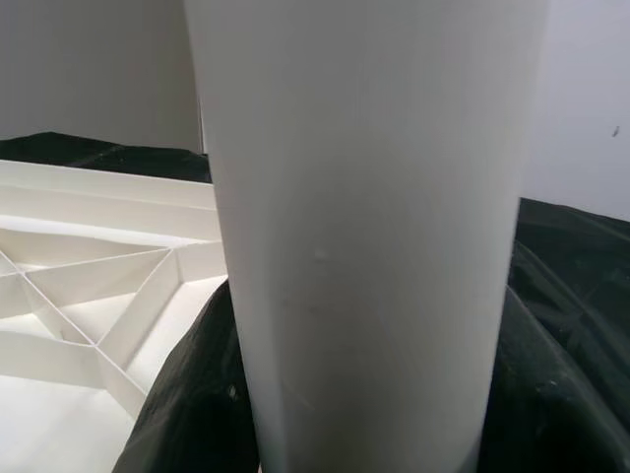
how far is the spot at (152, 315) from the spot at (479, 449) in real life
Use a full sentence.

The segment joining the spot at (479, 449) and the spot at (152, 315) has a length of 22.3 cm.

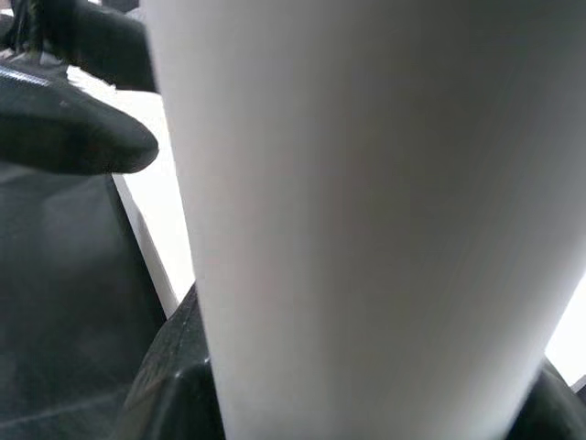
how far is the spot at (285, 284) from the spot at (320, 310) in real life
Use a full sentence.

The segment joining the spot at (320, 310) and the spot at (285, 284) has a length of 0.6 cm.

